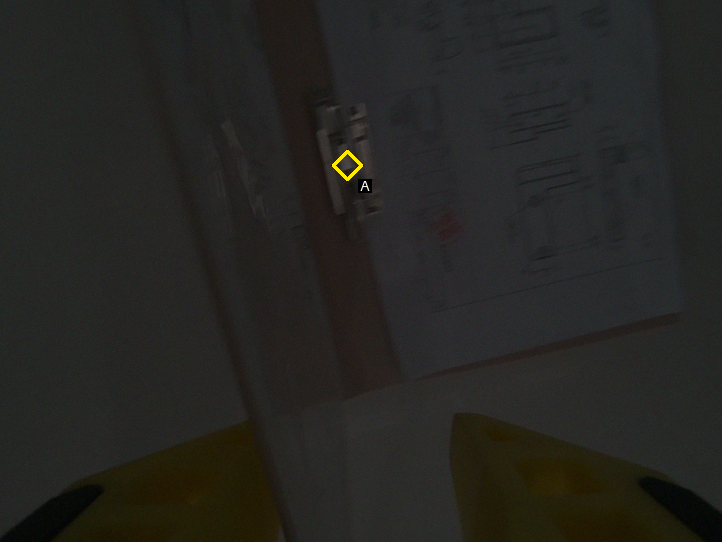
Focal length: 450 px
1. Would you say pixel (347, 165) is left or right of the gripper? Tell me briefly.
left
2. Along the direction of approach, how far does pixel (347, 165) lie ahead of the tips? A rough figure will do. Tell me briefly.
Close to 0.22 m.
